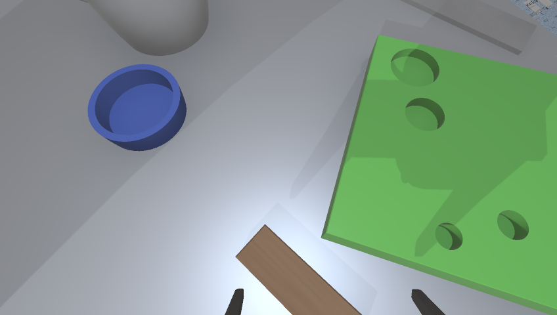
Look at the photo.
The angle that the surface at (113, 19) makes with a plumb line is 7°.
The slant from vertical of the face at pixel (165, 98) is 90°.
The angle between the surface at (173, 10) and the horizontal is 84°.
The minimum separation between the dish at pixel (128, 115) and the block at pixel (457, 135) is 11.1 cm.
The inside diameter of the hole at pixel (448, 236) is 1.4 cm.
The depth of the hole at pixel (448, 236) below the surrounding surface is 1.0 cm.
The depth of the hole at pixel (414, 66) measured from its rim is 0.8 cm.
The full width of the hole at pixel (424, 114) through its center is 2.4 cm.
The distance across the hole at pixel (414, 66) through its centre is 3.1 cm.
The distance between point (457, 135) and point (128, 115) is 21.4 cm.
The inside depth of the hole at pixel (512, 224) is 1.0 cm.
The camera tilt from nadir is 23°.
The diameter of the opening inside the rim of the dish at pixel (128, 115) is 5.1 cm.
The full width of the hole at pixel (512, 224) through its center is 1.5 cm.
